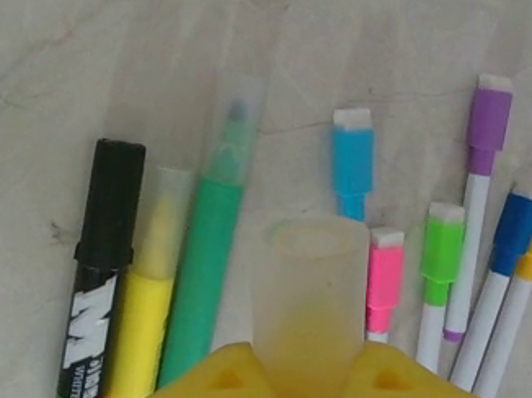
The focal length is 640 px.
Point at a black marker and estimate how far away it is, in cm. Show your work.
Location: (101, 274)
Edge pixels: (74, 290), (119, 298)
Size in pixels = √((119 − 74)² + (298 − 290)²) = 46 px
True size ≈ 1.3 cm
Distance from the camera = focal length × true size / size in pixels = 640 × 1.3 / 46 = 18.1 cm
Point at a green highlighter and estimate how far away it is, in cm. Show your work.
Location: (209, 242)
Edge pixels: (189, 228), (233, 237)
Size in pixels = √((233 − 189)² + (237 − 228)²) = 45 px
True size ≈ 1.5 cm
Distance from the camera = focal length × true size / size in pixels = 640 × 1.5 / 45 = 21.3 cm
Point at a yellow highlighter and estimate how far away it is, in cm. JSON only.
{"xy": [150, 299], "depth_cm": 20.1}
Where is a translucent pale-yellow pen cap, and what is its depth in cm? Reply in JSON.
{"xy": [314, 283], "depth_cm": 8.2}
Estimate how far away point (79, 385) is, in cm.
19.3
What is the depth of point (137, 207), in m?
0.202
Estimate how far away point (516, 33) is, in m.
0.269
